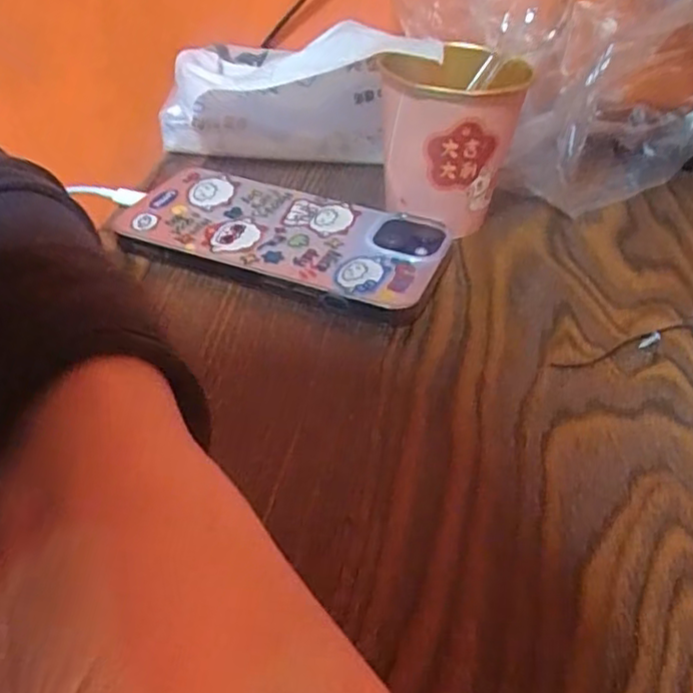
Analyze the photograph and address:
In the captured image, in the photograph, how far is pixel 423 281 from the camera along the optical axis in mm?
289

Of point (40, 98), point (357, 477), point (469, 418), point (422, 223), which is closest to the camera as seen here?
point (357, 477)

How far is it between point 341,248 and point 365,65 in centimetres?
13.3

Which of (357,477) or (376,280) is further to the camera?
(376,280)

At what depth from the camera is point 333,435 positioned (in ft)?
0.762

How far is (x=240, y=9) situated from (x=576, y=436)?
55.9 centimetres

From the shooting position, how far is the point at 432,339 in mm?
275

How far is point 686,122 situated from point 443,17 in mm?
160

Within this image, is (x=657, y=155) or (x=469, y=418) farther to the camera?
(x=657, y=155)

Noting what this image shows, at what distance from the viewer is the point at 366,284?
0.925ft

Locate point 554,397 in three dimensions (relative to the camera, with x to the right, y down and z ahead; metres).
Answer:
(0.077, 0.019, 0.253)

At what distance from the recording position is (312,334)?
0.908 ft

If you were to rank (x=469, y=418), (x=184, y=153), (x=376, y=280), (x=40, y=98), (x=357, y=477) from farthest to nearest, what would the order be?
1. (x=40, y=98)
2. (x=184, y=153)
3. (x=376, y=280)
4. (x=469, y=418)
5. (x=357, y=477)

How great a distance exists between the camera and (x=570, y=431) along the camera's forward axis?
0.239m

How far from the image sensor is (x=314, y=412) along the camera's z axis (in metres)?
0.241

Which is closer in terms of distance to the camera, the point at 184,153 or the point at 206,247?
the point at 206,247

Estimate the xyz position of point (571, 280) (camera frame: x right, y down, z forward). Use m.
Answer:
(0.103, -0.030, 0.312)

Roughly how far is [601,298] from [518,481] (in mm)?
117

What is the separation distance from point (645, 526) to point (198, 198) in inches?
9.43

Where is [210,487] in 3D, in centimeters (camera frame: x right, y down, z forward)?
(-2.5, 2.6, 12.5)

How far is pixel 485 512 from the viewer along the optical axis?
0.694ft

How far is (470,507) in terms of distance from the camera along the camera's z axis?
21.4cm

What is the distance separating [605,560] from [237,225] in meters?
0.206
